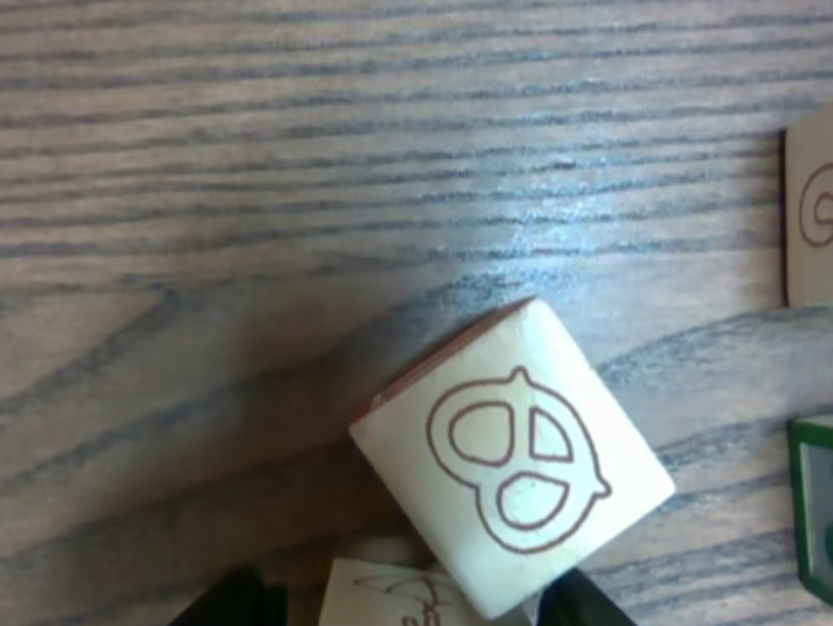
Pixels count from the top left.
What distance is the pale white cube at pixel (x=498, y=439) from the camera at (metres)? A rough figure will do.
0.08 m

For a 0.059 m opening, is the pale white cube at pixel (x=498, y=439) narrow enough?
yes

